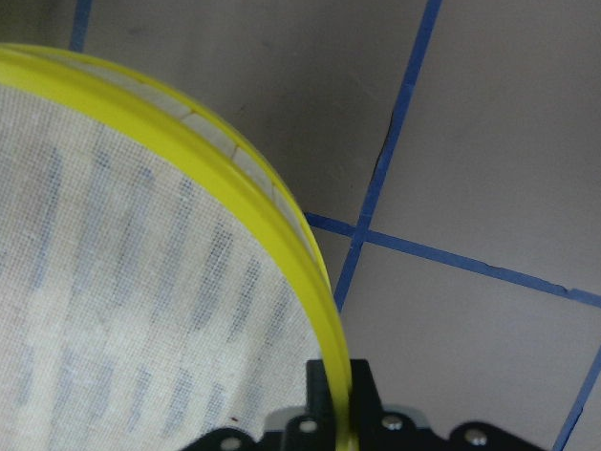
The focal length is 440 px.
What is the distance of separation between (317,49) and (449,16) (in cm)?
9.9

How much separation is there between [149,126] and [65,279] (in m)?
0.075

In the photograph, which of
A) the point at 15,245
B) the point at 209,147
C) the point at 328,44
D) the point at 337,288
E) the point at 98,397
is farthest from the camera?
the point at 337,288

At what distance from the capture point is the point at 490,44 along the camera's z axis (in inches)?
12.71

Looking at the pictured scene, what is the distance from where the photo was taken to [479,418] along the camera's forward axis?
1.275ft

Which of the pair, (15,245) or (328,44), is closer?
(15,245)

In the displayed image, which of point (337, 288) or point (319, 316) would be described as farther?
point (337, 288)

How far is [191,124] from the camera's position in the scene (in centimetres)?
11.0

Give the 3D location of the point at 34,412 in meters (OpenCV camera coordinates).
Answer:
(-0.098, 0.069, 0.164)

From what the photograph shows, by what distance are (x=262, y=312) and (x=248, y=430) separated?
1.99 inches

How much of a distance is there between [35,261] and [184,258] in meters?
0.048

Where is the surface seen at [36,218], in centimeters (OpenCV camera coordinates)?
(-8.3, -0.2, 13.9)

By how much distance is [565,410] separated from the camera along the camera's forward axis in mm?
389

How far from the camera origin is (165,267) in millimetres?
148

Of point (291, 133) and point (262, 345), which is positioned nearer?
point (262, 345)

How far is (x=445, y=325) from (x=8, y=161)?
332 mm

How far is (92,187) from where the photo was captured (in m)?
0.137

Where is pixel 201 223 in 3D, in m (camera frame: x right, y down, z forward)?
(-0.032, -0.001, 0.143)

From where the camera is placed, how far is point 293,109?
1.084ft

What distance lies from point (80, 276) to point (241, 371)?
0.211ft

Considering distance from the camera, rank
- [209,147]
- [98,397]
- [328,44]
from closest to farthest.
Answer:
[209,147] → [98,397] → [328,44]

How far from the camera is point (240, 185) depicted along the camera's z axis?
0.108 m

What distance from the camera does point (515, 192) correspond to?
34.7 centimetres
